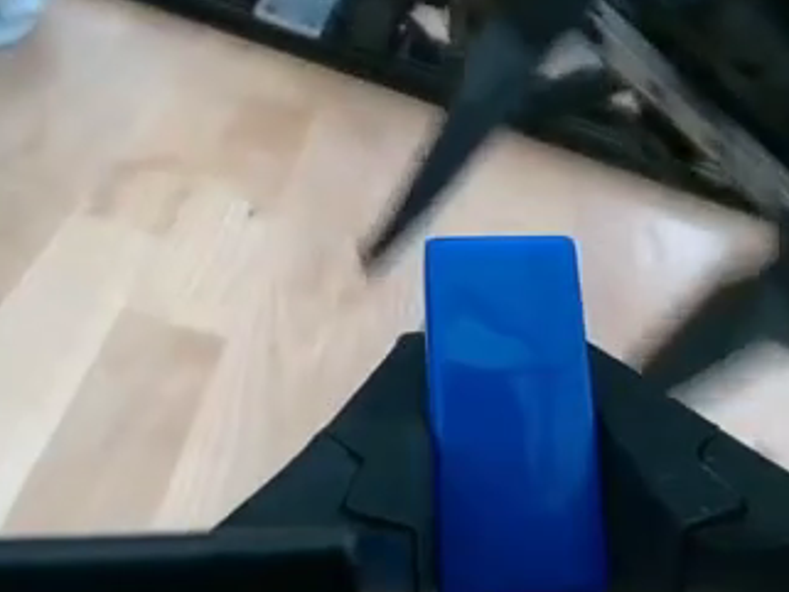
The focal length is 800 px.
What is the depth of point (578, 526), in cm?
7.5
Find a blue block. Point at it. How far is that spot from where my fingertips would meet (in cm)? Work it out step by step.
Where the fingertips would meet: pixel (486, 359), depth ≈ 11.0 cm
Blue block: pixel (512, 418), depth ≈ 7.9 cm
Forward = object depth − fingertip depth = 7.9 − 11.0 = -3.1 cm
Right of the fingertips ≈ 0.0 cm
Down from the fingertips ≈ 0.1 cm
Straight-line distance = √(forward² + right² + down²) = √((-3.1)² + 0.0² + 0.1²) = 3.1 cm
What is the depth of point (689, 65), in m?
0.18
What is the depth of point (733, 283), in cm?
17.3
